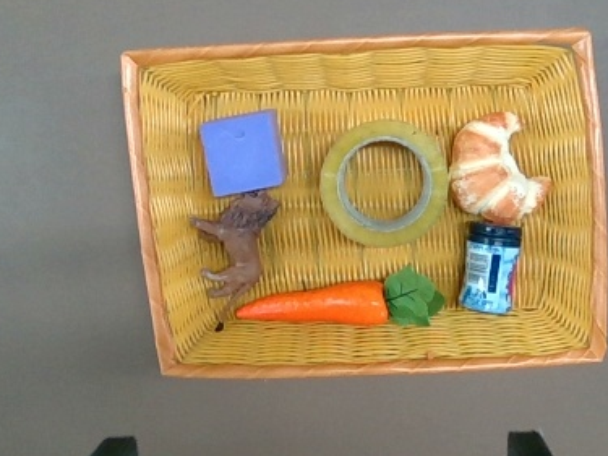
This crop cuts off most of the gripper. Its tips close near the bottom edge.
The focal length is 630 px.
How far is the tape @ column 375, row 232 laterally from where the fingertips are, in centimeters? Roughly 2.2 centimeters right for the tape @ column 375, row 232.
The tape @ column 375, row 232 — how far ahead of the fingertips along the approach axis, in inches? The tape @ column 375, row 232 is 16.0 inches ahead.
